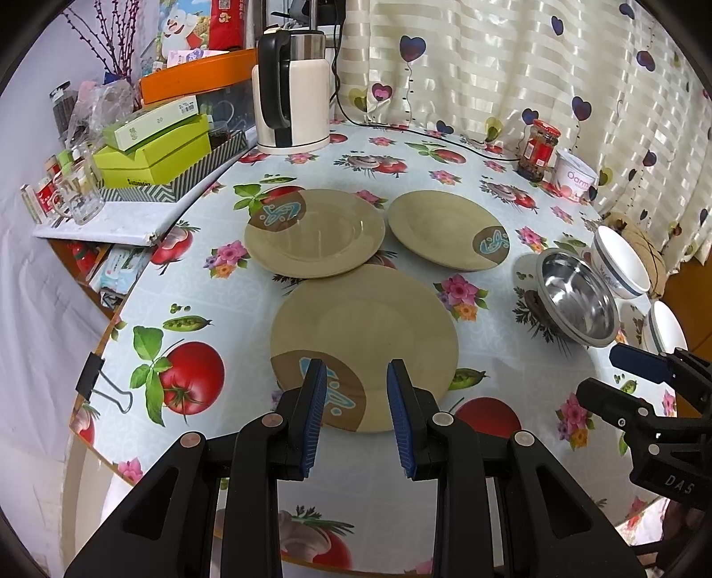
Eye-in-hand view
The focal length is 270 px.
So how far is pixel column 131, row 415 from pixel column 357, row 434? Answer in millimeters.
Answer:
About 196 mm, straight-line.
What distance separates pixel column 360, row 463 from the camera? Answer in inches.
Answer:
Estimated at 6.4 in.
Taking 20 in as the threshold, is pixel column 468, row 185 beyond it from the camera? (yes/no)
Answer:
No.
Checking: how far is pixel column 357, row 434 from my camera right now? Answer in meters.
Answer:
Looks like 0.176 m.
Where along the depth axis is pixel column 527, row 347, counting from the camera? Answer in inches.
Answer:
The camera is 8.7 in from pixel column 527, row 347.
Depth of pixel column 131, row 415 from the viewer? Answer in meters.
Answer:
About 0.163 m from the camera.
